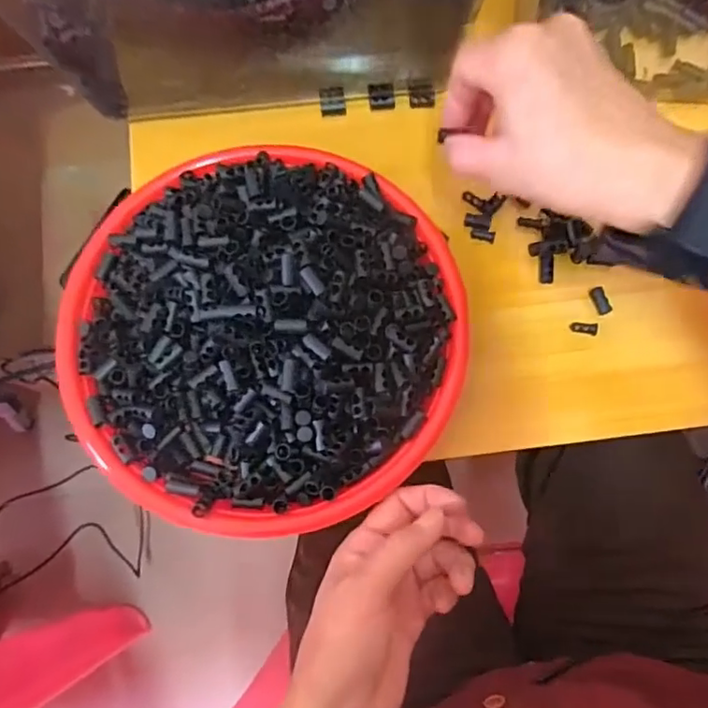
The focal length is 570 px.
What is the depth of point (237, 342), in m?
0.32
